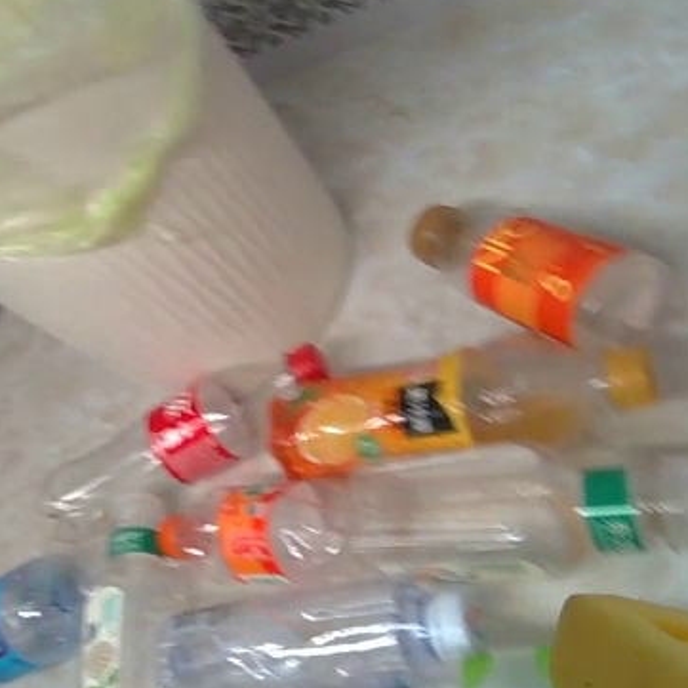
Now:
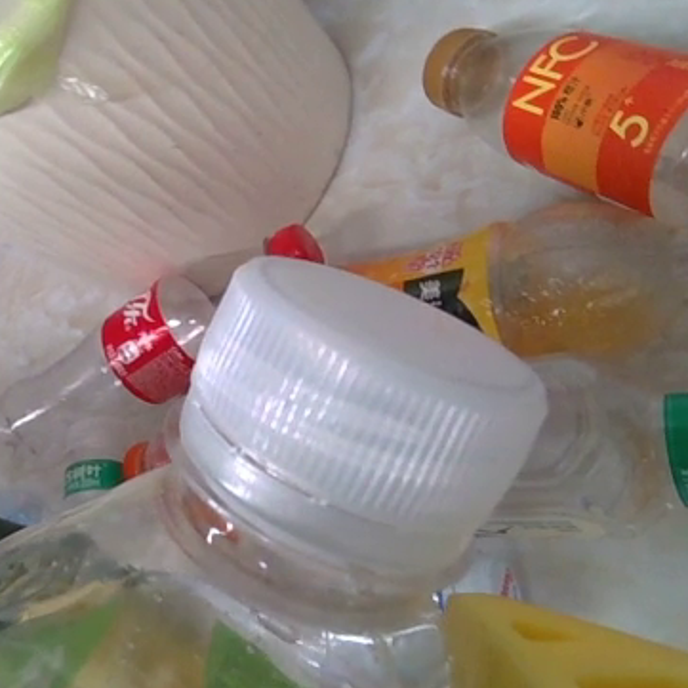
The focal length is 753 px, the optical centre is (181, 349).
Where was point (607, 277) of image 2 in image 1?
[543, 390]
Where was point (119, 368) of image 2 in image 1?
[161, 452]
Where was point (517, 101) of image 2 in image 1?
[480, 263]
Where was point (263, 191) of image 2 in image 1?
[283, 316]
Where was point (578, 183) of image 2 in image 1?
[523, 323]
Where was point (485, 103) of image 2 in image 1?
[455, 261]
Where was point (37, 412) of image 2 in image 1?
[83, 489]
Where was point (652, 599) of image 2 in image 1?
hidden
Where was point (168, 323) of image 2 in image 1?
[205, 416]
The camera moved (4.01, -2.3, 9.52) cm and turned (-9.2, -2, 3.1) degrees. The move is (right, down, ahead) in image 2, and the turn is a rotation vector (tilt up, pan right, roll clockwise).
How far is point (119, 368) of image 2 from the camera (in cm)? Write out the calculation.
In image 1: (161, 452)
Lens distortion: small
With the camera's turn undone = (161, 452) rotated by (9.2, 2, -3.1) degrees = (190, 331)
Shift in x = 190 - 119 = 71 px
Pixels from centre = 190 - 181 = 9 px
Depth = (focal length * move right - pixels from centre * move ahead) / shift = (753 * 4.01 - 9 * 9.52) / 71 = (3019.53 - 85.68) / 71 = 2933.85 / 71 = 41.3 cm
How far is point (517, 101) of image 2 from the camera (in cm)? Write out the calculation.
In image 1: (480, 263)
Lens distortion: small
With the camera's turn undone = (480, 263) rotated by (9.2, 2, -3.1) degrees = (513, 117)
Shift in y = 117 - 101 = 16 px
Pixels from centre = 117 - 349 = -232 px
Depth = (focal length * move down - pixels from centre * move ahead) / shift = (753 * (-2.3) - (-232) * 9.52) / 16 = (-1731.9 - (-2208.64)) / 16 = 476.74 / 16 = 29.8 cm
